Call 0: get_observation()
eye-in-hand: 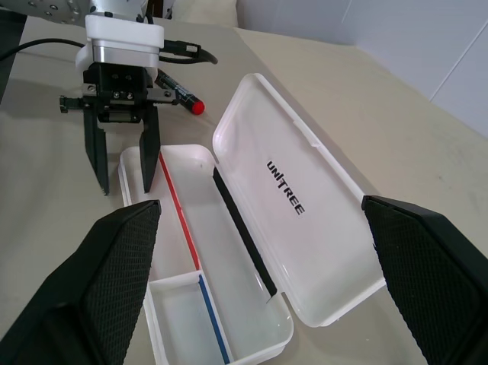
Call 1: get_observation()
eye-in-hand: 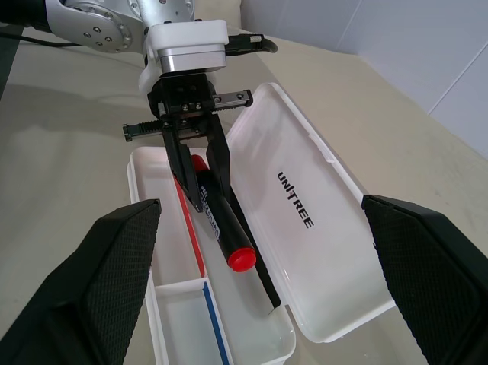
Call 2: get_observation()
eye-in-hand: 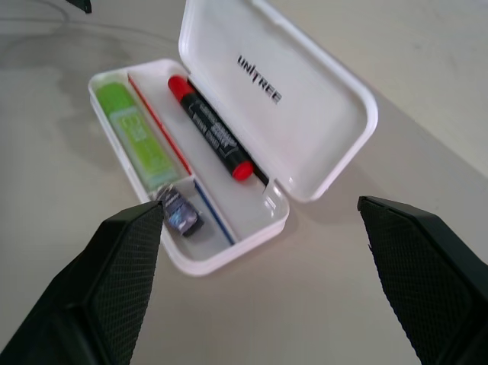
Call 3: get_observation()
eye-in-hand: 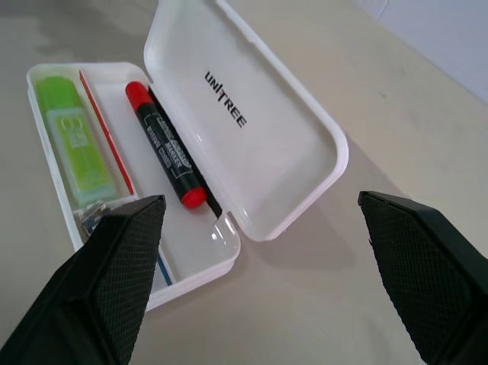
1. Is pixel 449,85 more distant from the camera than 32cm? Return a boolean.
true
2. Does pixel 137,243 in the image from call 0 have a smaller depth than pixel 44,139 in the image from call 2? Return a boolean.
true
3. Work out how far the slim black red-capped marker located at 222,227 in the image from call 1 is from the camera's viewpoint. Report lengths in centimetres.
18.9
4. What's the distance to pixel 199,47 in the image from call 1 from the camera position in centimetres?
17.0
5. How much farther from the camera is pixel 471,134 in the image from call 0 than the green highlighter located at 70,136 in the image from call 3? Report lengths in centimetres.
39.0
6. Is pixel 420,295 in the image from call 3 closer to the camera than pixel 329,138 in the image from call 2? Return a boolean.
true
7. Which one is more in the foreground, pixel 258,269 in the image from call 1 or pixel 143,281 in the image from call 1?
pixel 143,281 in the image from call 1
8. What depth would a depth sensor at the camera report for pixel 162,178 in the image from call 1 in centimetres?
26.4
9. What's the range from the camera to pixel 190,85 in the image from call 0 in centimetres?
41.4
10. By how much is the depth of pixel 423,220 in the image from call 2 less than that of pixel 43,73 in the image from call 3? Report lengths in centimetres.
14.5
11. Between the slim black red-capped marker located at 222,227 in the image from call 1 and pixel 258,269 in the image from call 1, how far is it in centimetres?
5.7
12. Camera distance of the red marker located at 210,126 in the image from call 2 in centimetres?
23.6
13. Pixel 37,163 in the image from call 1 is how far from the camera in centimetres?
23.9
